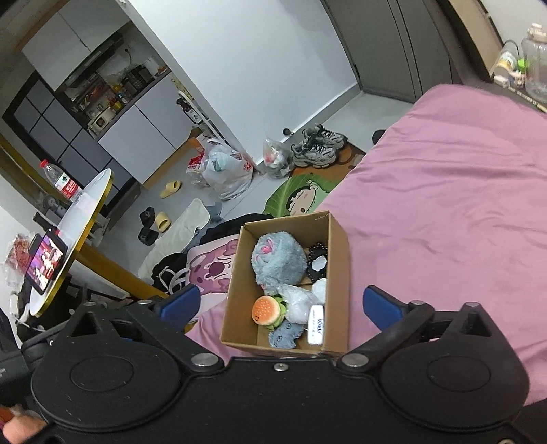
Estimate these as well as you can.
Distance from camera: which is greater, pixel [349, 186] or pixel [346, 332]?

Pixel [349, 186].

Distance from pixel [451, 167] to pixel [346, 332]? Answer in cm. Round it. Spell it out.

Thirty-three centimetres.

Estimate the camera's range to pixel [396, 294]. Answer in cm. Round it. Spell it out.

Thirty-three centimetres.

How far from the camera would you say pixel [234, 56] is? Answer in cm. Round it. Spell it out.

One hundred one centimetres.

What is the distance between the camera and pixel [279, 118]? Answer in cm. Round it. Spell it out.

One hundred thirty-one centimetres.

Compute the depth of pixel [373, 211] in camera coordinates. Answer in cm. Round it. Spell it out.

Forty-two centimetres.

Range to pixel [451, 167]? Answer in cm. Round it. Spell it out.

Thirty-seven centimetres.

